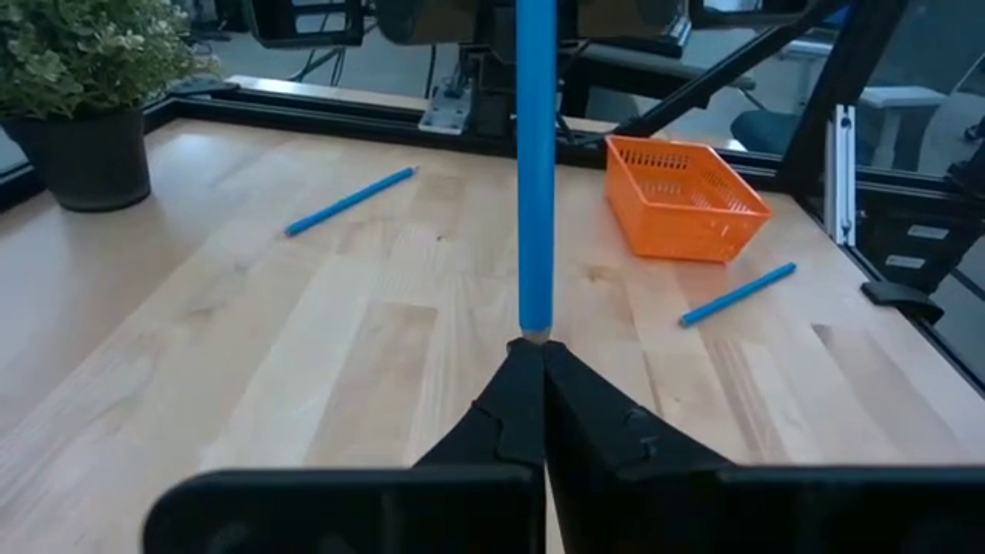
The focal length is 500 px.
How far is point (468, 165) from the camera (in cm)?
54.6
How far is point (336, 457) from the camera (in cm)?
24.7
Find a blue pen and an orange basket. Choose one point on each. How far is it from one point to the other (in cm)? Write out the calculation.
Blue pen: pixel (785, 270), depth ≈ 43.2 cm
Orange basket: pixel (705, 216), depth ≈ 40.5 cm
Offset in the image plane ≈ 9.3 cm
Depth offset = 43.2 − 40.5 = 2.7 cm
Straight-line distance = √(offset in the image plane² + depth offset²) = √(9.3² + 2.7²) = 9.7 cm
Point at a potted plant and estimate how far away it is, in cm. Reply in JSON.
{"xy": [94, 53], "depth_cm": 31.0}
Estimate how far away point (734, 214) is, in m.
0.404
